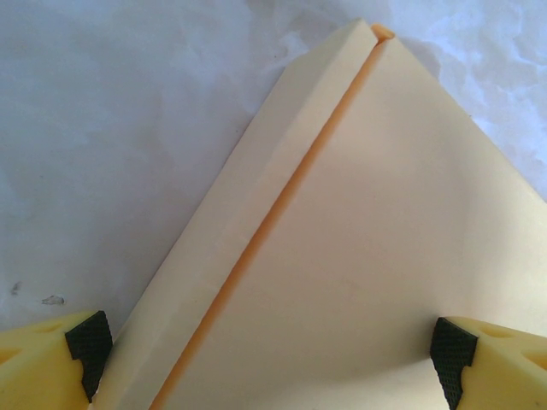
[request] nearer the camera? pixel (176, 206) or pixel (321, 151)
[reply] pixel (321, 151)
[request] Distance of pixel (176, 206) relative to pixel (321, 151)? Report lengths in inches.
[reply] 2
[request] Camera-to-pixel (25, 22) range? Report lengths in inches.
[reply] 3
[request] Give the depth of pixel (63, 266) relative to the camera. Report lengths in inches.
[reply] 4
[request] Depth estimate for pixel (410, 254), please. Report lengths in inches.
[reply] 3
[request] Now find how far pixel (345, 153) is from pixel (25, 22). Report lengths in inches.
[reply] 3
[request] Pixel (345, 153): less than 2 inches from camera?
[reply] Nope
